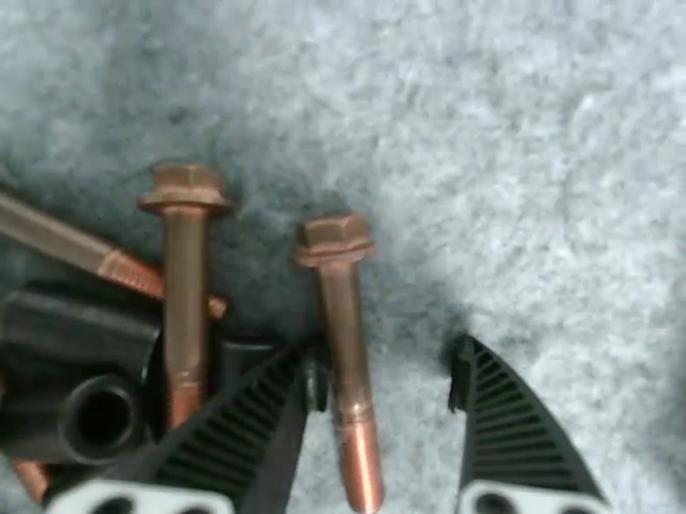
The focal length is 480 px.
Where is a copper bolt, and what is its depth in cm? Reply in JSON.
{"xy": [334, 243], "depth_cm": 10.5}
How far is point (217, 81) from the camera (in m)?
0.110
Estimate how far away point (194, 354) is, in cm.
10.5
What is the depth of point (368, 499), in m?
0.115
